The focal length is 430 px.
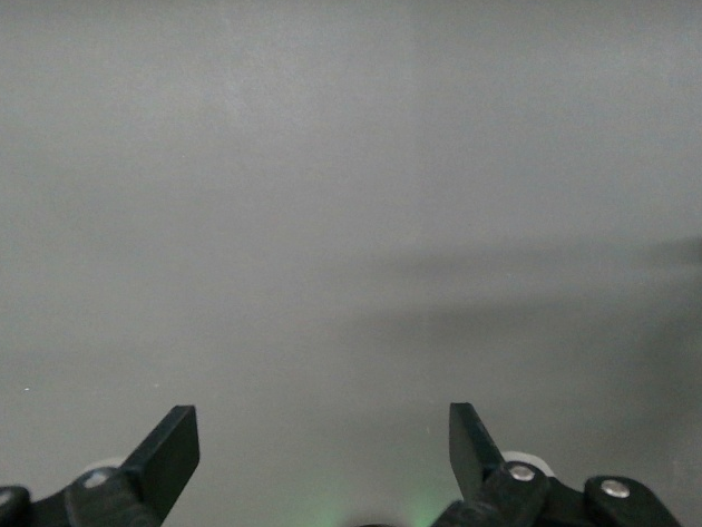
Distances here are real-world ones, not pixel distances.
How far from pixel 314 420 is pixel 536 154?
1.503ft

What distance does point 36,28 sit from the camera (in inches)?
19.51

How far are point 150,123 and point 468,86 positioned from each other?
1.241 ft

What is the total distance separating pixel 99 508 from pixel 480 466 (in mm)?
92

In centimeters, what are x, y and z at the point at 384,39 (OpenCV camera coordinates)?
(3.8, -25.4, 49.0)

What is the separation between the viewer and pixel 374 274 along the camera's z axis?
21.91 inches

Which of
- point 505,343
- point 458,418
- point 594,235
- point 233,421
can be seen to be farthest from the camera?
point 233,421

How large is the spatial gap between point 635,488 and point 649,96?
0.549 m

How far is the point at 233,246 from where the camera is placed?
1.813 ft

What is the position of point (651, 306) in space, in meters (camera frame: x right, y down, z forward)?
(0.394, 0.057, 0.559)

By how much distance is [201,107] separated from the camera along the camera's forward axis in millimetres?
512

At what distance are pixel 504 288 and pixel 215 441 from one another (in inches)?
18.16

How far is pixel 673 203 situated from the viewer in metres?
0.527

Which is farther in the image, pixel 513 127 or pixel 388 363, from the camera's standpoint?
pixel 388 363

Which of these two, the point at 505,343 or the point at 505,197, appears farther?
the point at 505,343

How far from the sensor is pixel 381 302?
565 mm

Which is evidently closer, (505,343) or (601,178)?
(601,178)

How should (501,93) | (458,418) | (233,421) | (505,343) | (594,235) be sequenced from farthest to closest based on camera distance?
(233,421) > (505,343) > (594,235) > (501,93) > (458,418)

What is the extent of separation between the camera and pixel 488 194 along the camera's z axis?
52.9 cm

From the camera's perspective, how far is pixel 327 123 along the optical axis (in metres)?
0.513

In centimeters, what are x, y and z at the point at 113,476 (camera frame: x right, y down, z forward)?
(-5.9, 5.3, 10.6)

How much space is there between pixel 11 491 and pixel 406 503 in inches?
25.37

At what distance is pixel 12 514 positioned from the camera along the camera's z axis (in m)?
0.093
